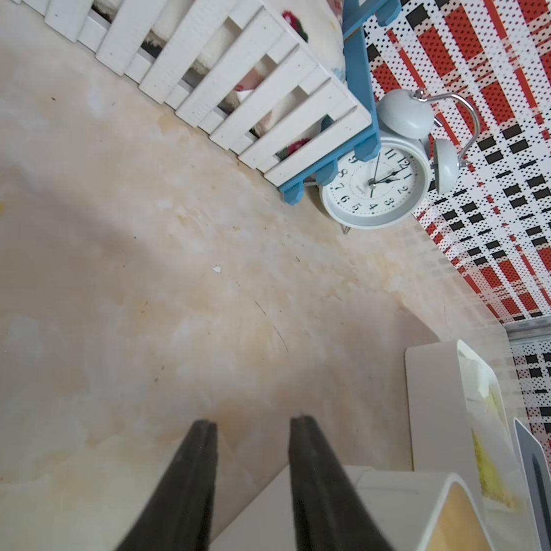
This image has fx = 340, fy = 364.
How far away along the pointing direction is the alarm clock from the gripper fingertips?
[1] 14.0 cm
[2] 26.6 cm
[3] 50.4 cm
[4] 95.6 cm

2

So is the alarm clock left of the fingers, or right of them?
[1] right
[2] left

1

